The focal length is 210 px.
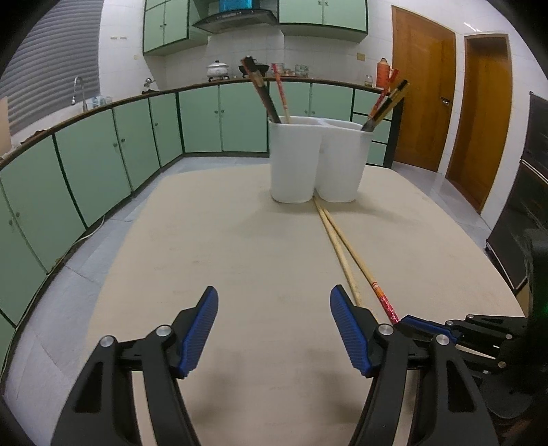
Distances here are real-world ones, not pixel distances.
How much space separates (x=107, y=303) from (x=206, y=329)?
0.562ft

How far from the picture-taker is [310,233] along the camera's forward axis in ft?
0.877

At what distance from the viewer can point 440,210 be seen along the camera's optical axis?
0.327 meters

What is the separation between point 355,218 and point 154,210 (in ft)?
1.050

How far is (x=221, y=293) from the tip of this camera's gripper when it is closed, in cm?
8.6

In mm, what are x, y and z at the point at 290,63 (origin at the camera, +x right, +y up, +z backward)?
(179, 1802, -1691)

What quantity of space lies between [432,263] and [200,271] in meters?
0.294

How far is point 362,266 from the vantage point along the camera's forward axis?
218 mm

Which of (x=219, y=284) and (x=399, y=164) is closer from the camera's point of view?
(x=219, y=284)

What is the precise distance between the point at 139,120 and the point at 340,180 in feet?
5.615

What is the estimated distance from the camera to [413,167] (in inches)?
79.88

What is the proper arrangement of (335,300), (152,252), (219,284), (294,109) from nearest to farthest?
1. (335,300)
2. (219,284)
3. (152,252)
4. (294,109)

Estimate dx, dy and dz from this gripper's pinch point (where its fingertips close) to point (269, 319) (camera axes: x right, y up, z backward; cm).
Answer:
(-0.4, -4.1, -4.5)

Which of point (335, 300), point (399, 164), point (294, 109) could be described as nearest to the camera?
point (335, 300)

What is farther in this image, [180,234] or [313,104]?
[313,104]

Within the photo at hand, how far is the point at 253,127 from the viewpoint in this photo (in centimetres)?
177.1

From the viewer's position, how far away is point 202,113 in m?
1.728

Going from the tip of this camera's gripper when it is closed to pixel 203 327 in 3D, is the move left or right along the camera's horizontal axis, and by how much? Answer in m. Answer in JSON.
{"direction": "left", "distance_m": 0.034}

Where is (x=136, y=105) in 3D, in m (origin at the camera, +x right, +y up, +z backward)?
(-1.078, 1.000, -1.157)

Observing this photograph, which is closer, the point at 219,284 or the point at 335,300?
the point at 335,300

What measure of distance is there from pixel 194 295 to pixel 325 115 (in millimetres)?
1832

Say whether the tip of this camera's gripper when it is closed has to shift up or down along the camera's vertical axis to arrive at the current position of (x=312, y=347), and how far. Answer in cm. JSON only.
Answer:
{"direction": "down", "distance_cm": 6.0}

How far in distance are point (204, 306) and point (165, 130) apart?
2.082m

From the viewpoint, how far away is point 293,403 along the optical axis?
0.117 meters

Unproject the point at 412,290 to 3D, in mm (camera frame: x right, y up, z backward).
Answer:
(156, -64, -193)

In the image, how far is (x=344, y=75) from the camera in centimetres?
167.4

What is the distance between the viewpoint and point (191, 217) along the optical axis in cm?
29.3
